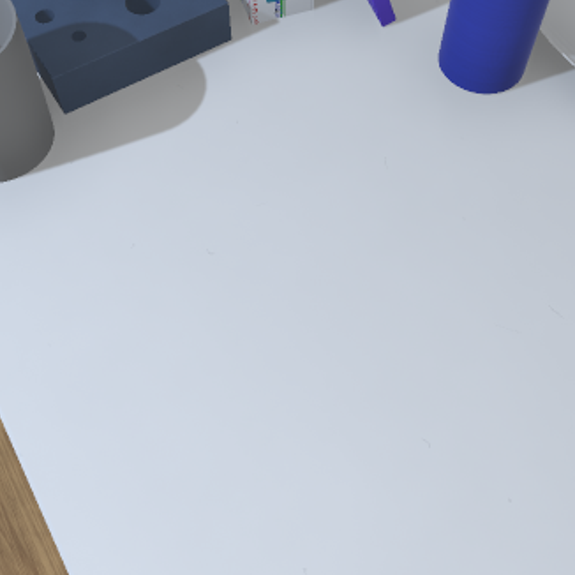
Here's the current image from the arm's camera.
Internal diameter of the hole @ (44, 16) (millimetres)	10 mm
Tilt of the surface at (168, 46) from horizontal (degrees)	90°
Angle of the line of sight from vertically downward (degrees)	28°
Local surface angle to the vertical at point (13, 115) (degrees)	2°
